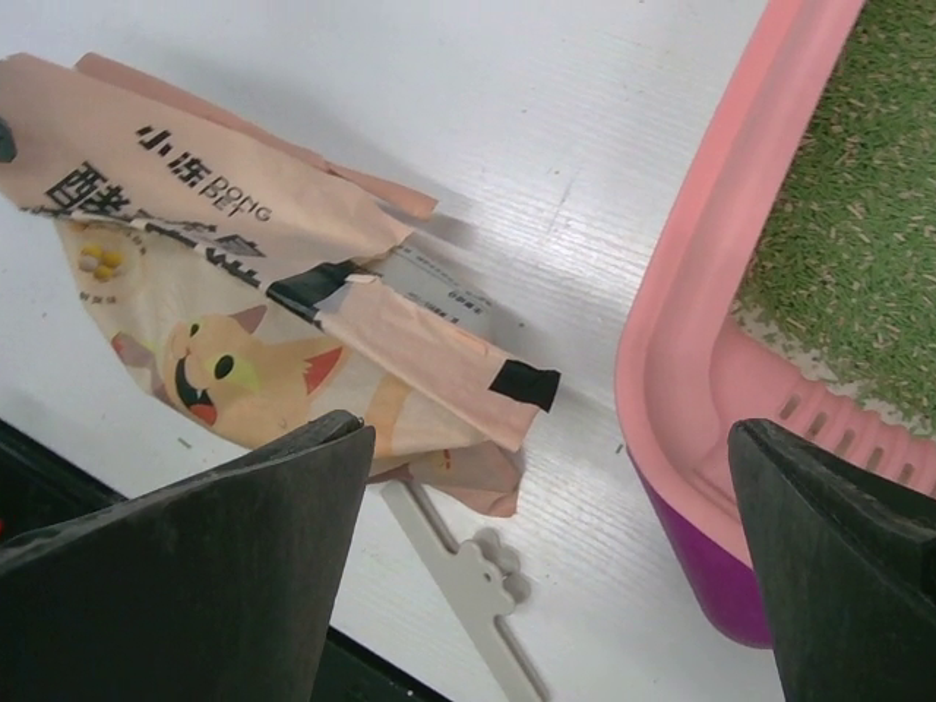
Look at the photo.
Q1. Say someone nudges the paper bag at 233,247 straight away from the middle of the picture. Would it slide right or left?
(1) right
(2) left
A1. (2) left

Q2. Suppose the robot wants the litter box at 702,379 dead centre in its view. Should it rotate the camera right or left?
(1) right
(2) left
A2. (1) right

